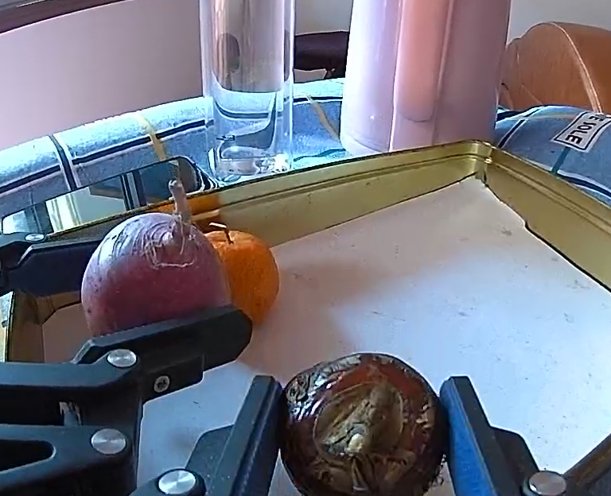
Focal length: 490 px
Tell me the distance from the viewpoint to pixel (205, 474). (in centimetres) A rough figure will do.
8 cm

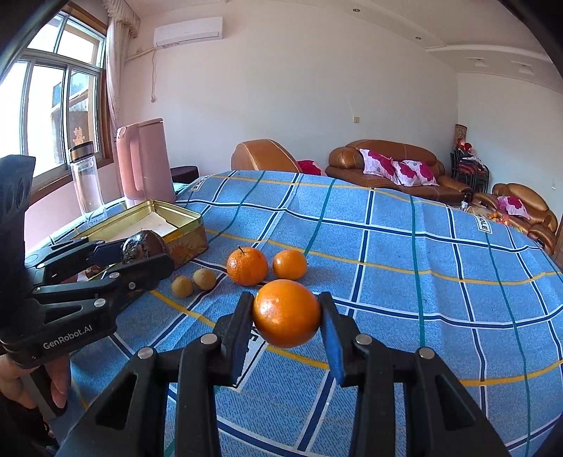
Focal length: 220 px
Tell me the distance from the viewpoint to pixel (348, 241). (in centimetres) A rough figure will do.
31 cm

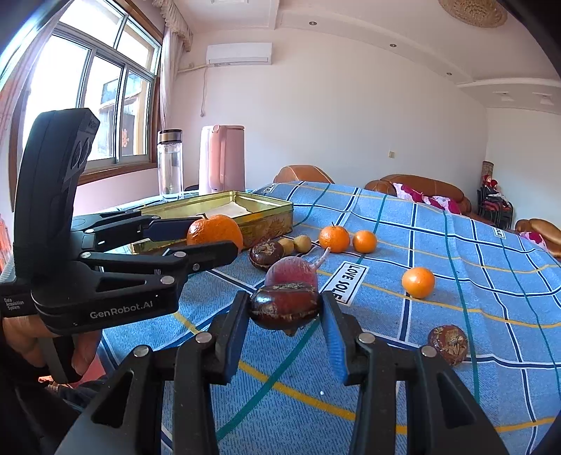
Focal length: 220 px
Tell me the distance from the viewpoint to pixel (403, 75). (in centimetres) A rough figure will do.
210 cm

